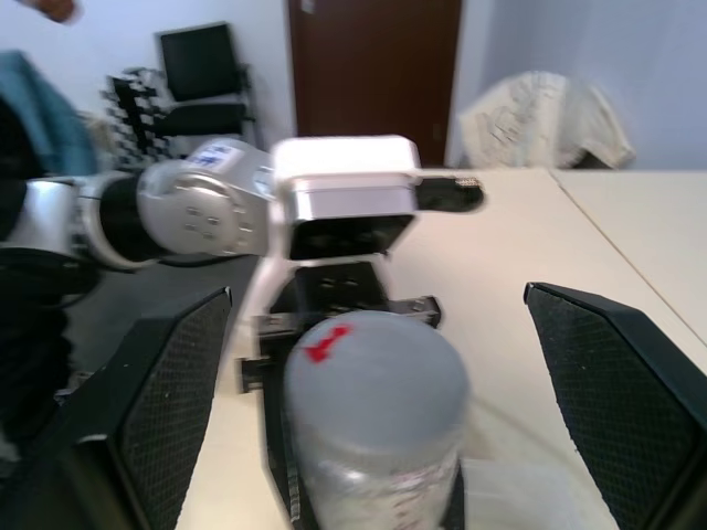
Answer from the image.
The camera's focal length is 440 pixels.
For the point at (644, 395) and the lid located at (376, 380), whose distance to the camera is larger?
the lid located at (376, 380)
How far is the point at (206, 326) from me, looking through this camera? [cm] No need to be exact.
9 cm
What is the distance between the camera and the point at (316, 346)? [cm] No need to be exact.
10 cm
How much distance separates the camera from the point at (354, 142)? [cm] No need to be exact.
15 cm
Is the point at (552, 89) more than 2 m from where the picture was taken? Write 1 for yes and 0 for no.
0
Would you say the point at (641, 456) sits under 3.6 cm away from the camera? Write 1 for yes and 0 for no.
0
